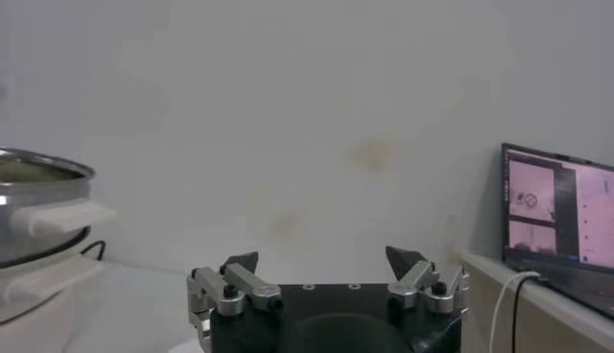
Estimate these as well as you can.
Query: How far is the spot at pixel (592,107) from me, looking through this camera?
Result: 0.725 meters
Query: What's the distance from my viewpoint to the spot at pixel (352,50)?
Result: 0.665 meters
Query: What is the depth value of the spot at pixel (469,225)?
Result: 0.709 meters
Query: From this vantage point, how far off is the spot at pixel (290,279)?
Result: 0.678 meters
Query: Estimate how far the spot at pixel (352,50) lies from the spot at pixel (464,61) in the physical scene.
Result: 0.251 meters
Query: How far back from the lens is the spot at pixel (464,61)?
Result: 0.688 meters
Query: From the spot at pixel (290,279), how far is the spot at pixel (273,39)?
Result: 0.505 meters
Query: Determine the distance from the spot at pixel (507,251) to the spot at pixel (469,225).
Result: 0.101 meters
